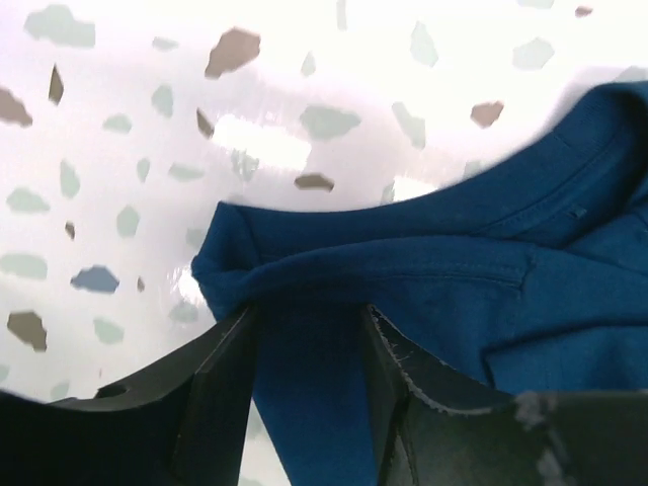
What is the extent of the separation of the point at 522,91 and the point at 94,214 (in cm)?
16.4

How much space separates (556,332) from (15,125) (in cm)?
21.9

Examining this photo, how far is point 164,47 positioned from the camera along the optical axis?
140 mm

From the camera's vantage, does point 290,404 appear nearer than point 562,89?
No

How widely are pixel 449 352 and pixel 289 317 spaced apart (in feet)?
0.205

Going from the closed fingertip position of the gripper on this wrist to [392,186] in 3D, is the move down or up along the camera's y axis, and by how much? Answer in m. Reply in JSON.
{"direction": "up", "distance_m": 0.046}

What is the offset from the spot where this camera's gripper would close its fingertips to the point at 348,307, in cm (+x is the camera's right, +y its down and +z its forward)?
(1.5, -0.1, 0.2)

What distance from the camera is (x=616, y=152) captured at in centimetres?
13.4

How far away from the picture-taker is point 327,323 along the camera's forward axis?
152 mm

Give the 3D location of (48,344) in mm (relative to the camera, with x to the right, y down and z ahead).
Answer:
(-119, 42, 165)

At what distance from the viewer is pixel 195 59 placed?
0.139m

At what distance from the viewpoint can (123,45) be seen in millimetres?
140

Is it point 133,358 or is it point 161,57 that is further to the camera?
point 133,358

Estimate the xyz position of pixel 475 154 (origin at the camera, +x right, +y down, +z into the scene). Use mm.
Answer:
(51, -32, 139)

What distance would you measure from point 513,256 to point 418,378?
79mm

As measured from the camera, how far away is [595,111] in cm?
13.3

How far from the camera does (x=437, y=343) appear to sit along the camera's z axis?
15.0 cm

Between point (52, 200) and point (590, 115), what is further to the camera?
point (52, 200)

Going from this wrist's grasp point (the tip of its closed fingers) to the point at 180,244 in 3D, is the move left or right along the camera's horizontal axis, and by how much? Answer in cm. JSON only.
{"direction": "left", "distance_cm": 5.0}

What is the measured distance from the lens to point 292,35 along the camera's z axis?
5.35 inches

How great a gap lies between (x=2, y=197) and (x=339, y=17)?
147 millimetres

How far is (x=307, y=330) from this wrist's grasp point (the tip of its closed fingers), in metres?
0.009

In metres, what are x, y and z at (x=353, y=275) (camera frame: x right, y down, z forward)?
(0.008, 0.011, 0.144)

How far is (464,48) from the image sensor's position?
13.3cm

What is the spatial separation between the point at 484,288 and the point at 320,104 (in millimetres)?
89
